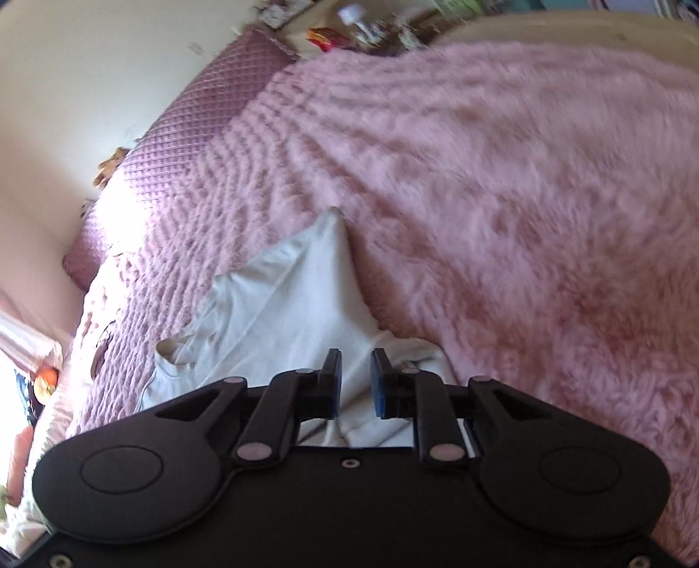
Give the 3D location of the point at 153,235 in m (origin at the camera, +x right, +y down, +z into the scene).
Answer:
(-0.939, -0.214, 1.324)

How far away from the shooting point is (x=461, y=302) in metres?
0.180

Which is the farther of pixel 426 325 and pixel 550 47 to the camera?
pixel 550 47

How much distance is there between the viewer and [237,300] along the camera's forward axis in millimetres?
387

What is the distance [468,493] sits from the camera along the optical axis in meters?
0.044

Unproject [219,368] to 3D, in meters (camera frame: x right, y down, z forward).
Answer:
(-0.145, 0.097, 0.328)

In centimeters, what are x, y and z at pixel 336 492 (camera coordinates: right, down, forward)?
(-0.3, 3.6, 4.7)

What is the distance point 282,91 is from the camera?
120.8cm

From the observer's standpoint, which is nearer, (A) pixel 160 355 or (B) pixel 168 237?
(A) pixel 160 355

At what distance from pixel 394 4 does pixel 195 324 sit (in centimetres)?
223.3

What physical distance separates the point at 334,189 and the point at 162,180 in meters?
1.634

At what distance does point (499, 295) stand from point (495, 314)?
0.011m

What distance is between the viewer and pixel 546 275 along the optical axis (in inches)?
5.71

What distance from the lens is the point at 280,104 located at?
118.3 centimetres

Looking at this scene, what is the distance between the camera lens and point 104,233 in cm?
156.6

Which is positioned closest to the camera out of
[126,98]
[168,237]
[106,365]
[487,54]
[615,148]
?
[615,148]

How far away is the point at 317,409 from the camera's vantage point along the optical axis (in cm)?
9.2

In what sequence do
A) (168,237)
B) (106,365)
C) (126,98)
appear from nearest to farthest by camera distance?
(106,365), (168,237), (126,98)

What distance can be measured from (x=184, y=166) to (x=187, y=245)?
0.944 meters

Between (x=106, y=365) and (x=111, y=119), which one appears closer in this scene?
(x=106, y=365)

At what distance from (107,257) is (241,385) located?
2.047 m

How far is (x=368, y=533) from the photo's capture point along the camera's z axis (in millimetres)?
37

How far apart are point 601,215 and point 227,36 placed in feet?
7.132
